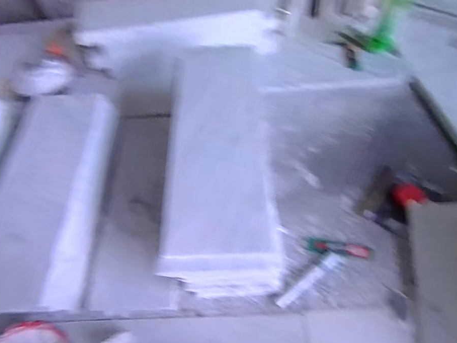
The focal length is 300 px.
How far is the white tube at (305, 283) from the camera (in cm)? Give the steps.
Opposite edges: (280, 307), (339, 254)
Actual span across the view: about 14.1 cm
Span in pixels = sqrt((339 - 280)^2 + (307 - 254)^2) = 79 px
Depth = focal length * actual span / span in pixels = 300 * 14.1 / 79 = 53.5 cm
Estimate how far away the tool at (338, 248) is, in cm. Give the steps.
Opposite edges: (306, 243), (371, 253)
Actual span across the view: about 12.2 cm
Span in pixels = sqrt((371 - 306)^2 + (253 - 243)^2) = 66 px
Depth = focal length * actual span / span in pixels = 300 * 12.2 / 66 = 55.5 cm
